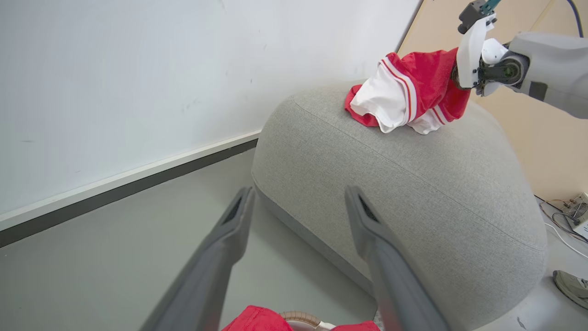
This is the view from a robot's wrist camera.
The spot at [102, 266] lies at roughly 16 in from the camera.
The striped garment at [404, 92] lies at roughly 15 in from the camera.
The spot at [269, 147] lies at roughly 19 in from the camera.
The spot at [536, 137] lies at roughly 48 in from the camera.
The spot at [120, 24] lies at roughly 14 in from the camera.
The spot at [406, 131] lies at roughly 16 in from the camera.
